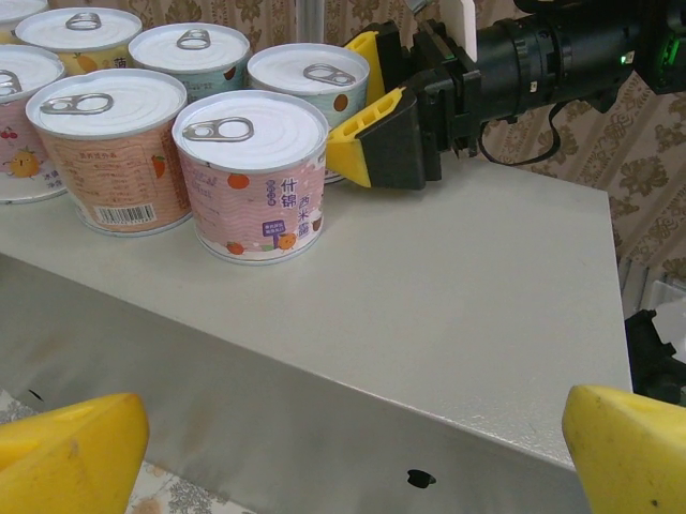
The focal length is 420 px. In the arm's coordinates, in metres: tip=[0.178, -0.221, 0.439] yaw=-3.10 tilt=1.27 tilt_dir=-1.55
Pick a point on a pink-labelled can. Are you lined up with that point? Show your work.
Pink-labelled can: at (252, 172)
Spot straight below the gripper: (340, 510)
Gap right in the image ≈ -0.042 m
Gap up in the image ≈ 0.114 m
Image right, in the arm's axes = (cos(yaw), sin(yaw)) = (cos(-3.10), sin(-3.10)) = (-0.999, -0.042)
Image up, in the arm's axes = (-sin(yaw), cos(yaw)) = (0.042, -0.999)
Move = gap right * image right + gap up * image up = -0.042 * (-0.999, -0.042) + 0.114 * (0.042, -0.999) = (0.047, -0.112) m
New position = tip + move = (0.178, -0.221) + (0.047, -0.112) = (0.225, -0.333) m
Length of the move = sqrt(0.047^2 + (-0.112)^2) = 0.121 m
Lined up (within 0.02 m)? 0.121 >= 0.02, so no
